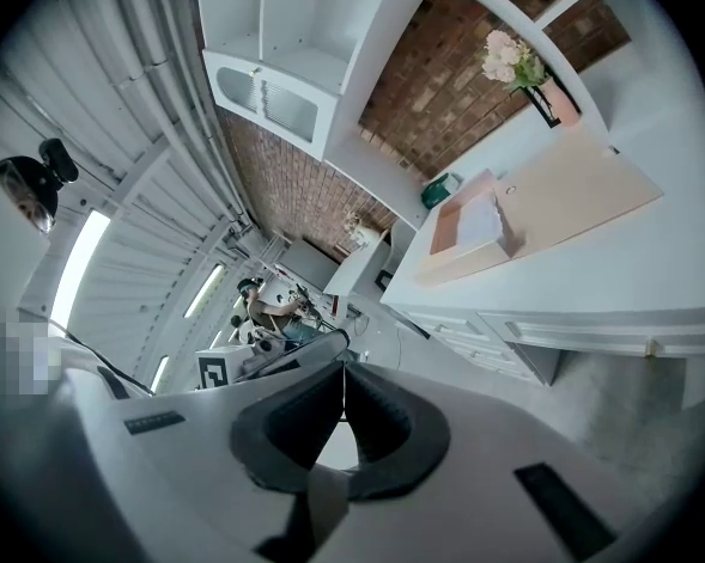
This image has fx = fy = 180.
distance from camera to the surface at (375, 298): 128 centimeters
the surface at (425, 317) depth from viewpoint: 54 centimeters
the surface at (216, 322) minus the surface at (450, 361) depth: 281 centimeters
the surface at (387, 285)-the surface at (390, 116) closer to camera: The surface at (390, 116)
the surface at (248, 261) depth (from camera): 423 centimeters
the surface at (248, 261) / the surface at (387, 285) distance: 417 centimeters
